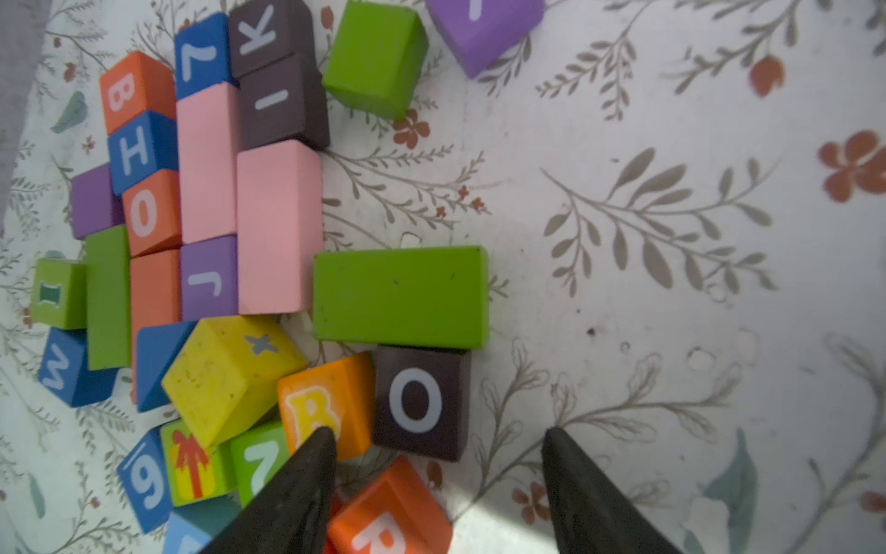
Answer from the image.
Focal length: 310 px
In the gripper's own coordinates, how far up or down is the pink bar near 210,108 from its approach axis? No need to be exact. 9 cm up
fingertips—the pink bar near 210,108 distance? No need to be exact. ~15 cm
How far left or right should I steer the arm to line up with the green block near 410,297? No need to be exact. 1 cm to the left
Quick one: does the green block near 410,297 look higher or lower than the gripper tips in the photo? higher
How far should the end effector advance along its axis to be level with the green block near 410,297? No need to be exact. ~2 cm
